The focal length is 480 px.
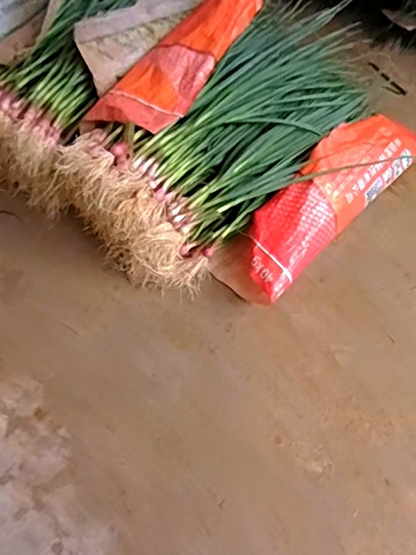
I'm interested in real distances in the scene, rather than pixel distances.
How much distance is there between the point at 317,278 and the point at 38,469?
0.563 meters

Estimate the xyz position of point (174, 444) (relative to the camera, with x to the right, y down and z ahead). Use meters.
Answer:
(-0.052, 0.262, 0.752)

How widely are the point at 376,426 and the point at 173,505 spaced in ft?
1.112

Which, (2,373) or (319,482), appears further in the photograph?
(2,373)

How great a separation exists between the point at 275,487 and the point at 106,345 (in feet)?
1.172

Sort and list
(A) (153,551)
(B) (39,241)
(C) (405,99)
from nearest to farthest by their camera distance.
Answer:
(A) (153,551)
(B) (39,241)
(C) (405,99)

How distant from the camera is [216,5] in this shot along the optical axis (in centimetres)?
92.8

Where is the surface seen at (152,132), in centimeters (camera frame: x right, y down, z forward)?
(-9.1, -23.9, 80.4)

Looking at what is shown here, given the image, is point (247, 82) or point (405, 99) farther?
point (405, 99)

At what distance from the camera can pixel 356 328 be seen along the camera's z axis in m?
0.832

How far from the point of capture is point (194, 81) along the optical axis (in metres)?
0.838

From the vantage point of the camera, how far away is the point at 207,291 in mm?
865

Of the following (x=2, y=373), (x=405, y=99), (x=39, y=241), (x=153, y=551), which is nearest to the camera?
(x=153, y=551)

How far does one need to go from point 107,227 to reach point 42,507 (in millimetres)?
443

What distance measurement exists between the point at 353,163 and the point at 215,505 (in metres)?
0.634

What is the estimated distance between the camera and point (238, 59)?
0.878 metres

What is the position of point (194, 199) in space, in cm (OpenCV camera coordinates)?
(-2.3, -13.0, 80.5)

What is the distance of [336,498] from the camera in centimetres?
70.3

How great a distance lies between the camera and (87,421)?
769 mm

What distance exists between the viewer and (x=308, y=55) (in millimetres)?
922

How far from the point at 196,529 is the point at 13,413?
343mm

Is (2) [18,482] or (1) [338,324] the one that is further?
(1) [338,324]

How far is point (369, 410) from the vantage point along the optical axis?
76.5cm
